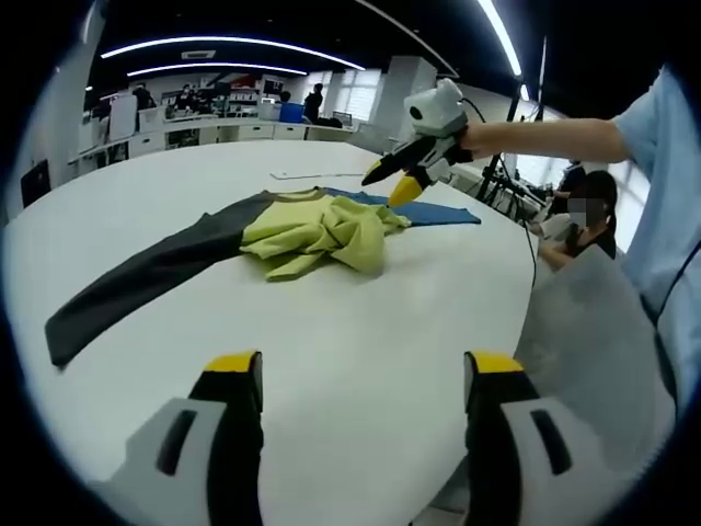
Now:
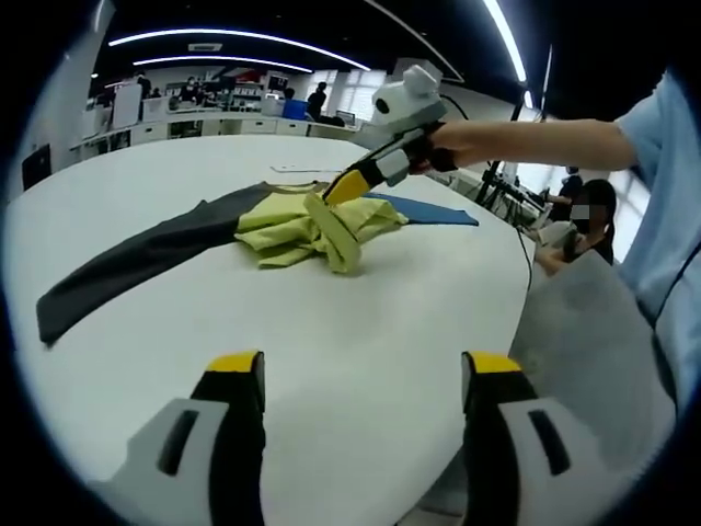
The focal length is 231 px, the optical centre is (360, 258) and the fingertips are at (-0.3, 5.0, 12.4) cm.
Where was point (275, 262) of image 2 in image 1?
[283, 271]
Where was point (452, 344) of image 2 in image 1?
[458, 344]
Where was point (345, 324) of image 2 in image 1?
[354, 330]
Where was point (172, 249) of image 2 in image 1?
[178, 265]
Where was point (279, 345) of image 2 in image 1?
[284, 353]
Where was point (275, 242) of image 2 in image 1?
[282, 250]
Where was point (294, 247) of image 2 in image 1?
[300, 254]
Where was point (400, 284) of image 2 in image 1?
[407, 286]
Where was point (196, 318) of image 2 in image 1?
[207, 333]
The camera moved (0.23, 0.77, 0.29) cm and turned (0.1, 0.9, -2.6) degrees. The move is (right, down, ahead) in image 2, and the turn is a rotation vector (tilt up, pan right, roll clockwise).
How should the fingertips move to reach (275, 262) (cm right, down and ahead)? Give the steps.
Match in image 1: (283, 271)
Lens distortion: small
Corrected for the turn = (283, 271) rotated by (-0.1, -0.9, 2.6) degrees = (278, 268)
Parallax in y = 268 - 262 = 6 px, too small to triangulate
Estimated depth ~ 24.1 cm
Right of the camera ~ -9.3 cm
Down from the camera ~ 0.4 cm
Offset = (right, down, depth) - fingertips = (-9.3, 0.4, 24.1) - (-0.3, 5.0, 12.4) = (-9.0, -4.6, 11.7) cm
Between the fingers? no
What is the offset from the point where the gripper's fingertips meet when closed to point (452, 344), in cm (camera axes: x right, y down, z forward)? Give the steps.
Match in image 1: (458, 344)
Lens distortion: too large to triangulate
Estimated depth ~ 21.4 cm
Right of the camera ~ 9.6 cm
Down from the camera ~ 8.9 cm
Offset = (right, down, depth) - fingertips = (9.6, 8.9, 21.4) - (-0.3, 5.0, 12.4) = (9.9, 3.9, 9.0) cm
Between the fingers? no
